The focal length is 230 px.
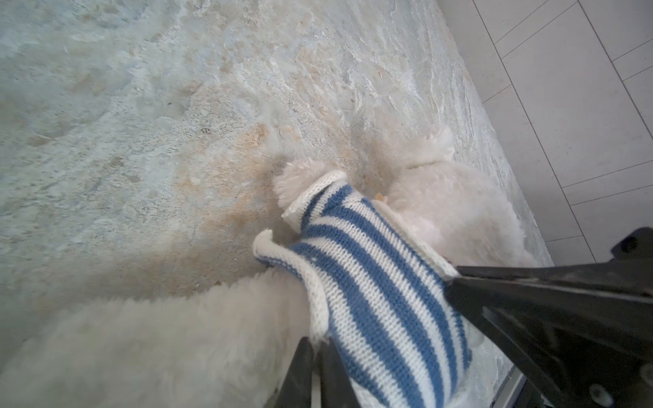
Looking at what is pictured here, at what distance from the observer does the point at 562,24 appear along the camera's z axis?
43.8 cm

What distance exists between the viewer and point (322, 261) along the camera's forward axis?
107mm

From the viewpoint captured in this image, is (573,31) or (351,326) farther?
(573,31)

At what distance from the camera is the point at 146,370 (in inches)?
4.53

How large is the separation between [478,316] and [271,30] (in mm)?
291

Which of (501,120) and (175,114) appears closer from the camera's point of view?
(175,114)

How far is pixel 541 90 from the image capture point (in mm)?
475

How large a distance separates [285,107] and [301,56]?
0.244 ft

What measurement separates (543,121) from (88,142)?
28.51 inches

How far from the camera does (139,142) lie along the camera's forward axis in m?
0.15

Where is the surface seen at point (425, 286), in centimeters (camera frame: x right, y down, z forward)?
(5.4, 3.2, 11.2)

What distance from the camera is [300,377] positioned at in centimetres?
7.0

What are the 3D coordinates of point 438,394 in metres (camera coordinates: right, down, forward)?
(0.058, 0.077, 0.106)

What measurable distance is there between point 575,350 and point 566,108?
0.58 m

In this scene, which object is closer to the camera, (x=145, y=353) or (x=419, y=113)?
(x=145, y=353)

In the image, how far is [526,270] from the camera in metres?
0.10

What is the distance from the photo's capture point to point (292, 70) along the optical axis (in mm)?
239

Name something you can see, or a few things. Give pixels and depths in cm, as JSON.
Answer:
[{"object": "striped sweater", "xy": [371, 282], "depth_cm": 10.4}, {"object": "teddy bear", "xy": [141, 346], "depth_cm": 11.8}]
